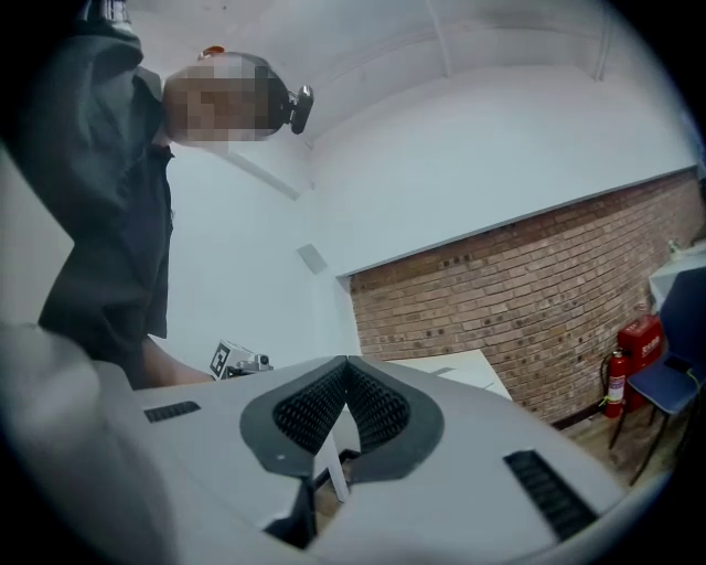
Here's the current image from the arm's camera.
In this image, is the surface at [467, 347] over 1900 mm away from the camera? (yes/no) no
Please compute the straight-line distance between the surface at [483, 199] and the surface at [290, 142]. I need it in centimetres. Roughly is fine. 177 cm
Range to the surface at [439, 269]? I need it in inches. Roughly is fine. 39 in
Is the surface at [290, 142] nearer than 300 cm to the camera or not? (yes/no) yes
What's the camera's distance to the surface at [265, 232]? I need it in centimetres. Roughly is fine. 99 cm
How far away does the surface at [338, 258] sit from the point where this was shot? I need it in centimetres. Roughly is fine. 121 cm
